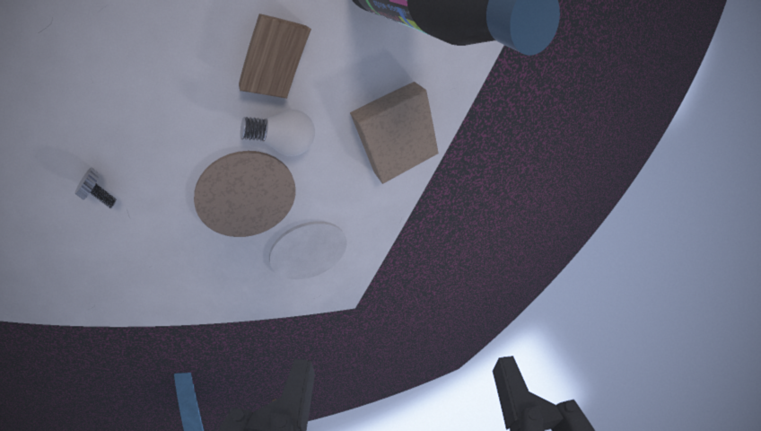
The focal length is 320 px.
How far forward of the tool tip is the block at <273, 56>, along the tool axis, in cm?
14.1 centimeters from the fingertips.
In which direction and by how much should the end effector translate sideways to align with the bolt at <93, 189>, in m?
For the bolt at <93, 189>: 0.223 meters to the left.
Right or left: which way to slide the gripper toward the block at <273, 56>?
That's left.
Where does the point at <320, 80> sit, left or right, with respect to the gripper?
The point at <320, 80>? left.
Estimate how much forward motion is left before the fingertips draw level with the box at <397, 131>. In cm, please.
About 19.5 centimeters, forward only.
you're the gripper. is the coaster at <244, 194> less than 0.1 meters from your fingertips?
no
